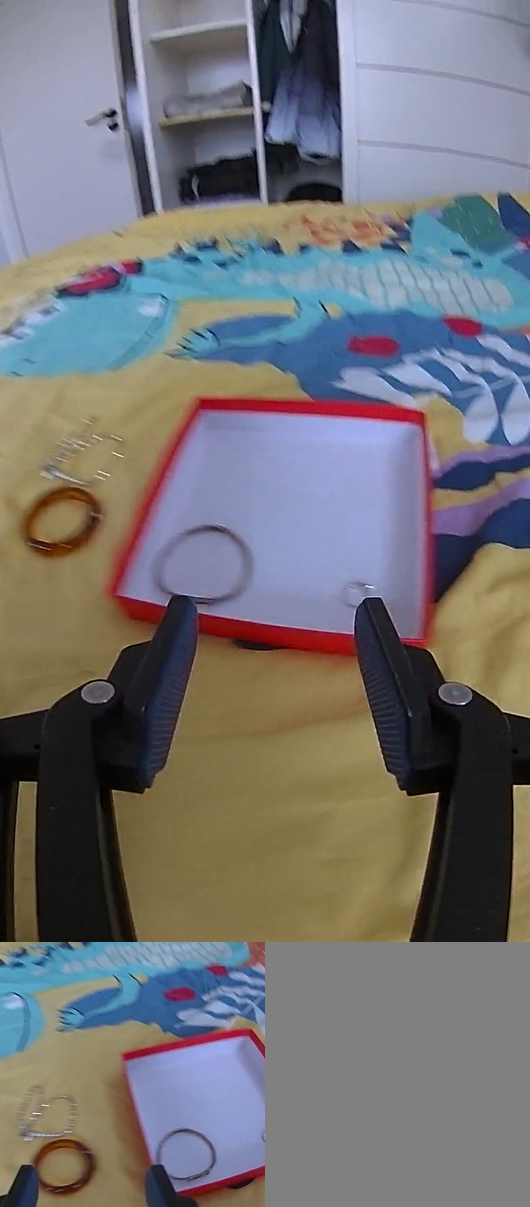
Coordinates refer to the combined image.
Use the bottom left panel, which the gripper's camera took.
the surface at (114, 990) z distance from camera: 0.58 metres
the surface at (114, 990) to the red box near (220, 1109) straight line: 0.34 metres
the surface at (222, 1186) depth from viewpoint: 0.29 metres
